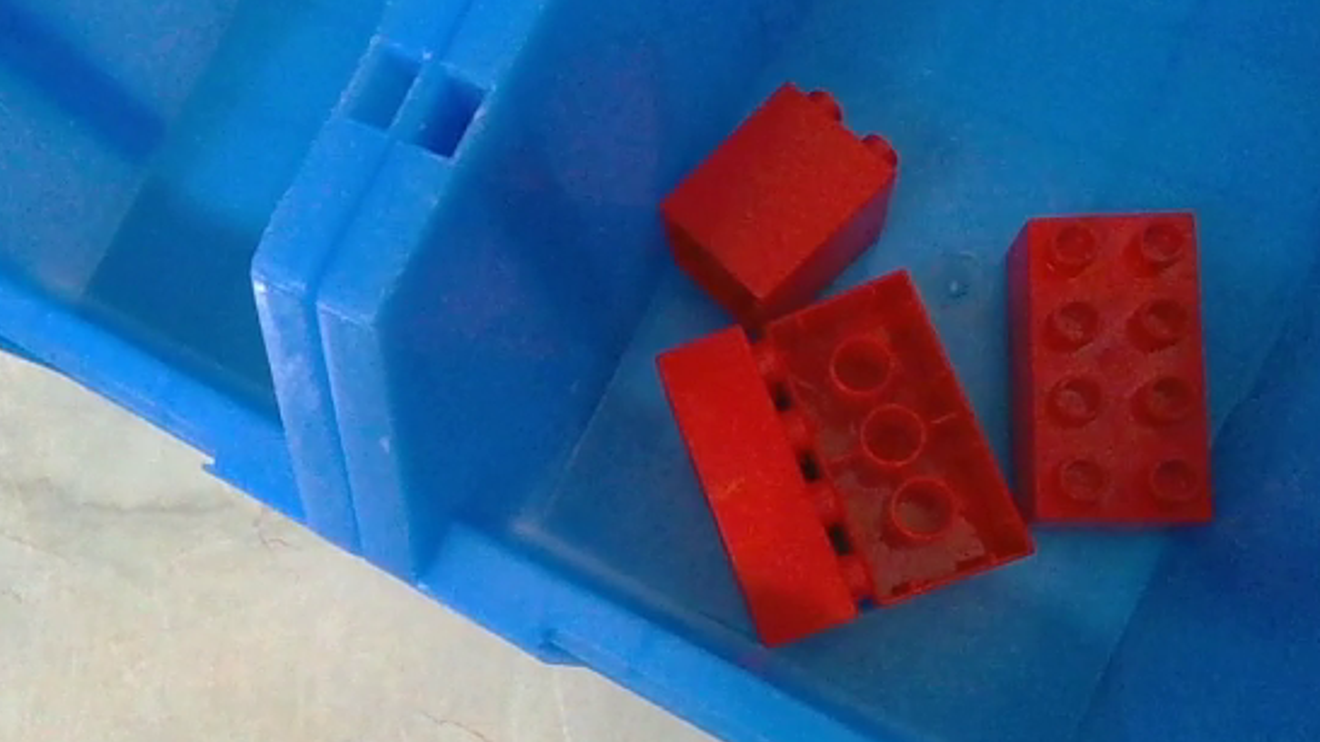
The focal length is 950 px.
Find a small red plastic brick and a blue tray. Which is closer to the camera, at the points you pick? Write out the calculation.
Small red plastic brick: at (1103, 286), depth ~ 19.1 cm
Blue tray: at (303, 175), depth ~ 13.4 cm
Depths: 13.4 < 19.1
Closer to the camera: blue tray
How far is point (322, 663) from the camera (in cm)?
24.1
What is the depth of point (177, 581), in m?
0.254
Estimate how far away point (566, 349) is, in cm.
19.7
